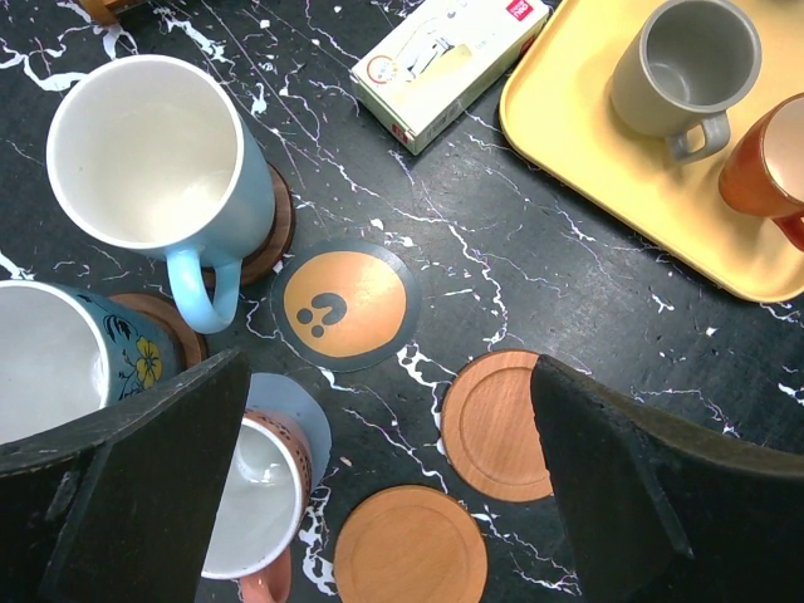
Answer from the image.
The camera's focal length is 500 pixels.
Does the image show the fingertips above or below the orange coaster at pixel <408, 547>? Above
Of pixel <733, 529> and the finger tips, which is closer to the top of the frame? The finger tips
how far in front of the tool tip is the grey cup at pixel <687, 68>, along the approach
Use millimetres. 223 mm
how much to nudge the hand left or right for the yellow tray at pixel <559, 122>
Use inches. Right 4 in
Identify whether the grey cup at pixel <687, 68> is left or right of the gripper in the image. Right
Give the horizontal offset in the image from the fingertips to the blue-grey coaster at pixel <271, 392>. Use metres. Left 0.07 m
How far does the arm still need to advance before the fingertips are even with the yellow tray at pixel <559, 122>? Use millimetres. 207 mm
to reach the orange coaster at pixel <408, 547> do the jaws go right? Yes
